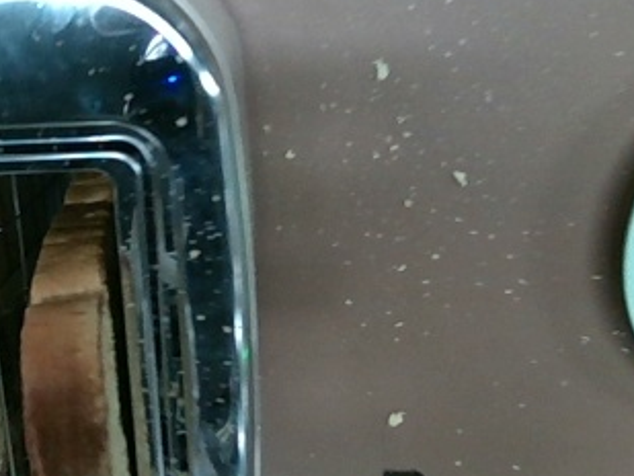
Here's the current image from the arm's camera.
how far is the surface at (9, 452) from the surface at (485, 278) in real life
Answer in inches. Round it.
10 inches.
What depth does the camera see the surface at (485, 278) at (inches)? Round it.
16 inches.
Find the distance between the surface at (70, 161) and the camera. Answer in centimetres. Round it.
20 centimetres.
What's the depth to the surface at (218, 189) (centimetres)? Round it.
20 centimetres.
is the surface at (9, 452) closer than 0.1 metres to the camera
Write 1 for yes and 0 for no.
0
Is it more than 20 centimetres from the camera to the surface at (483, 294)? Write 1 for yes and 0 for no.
1
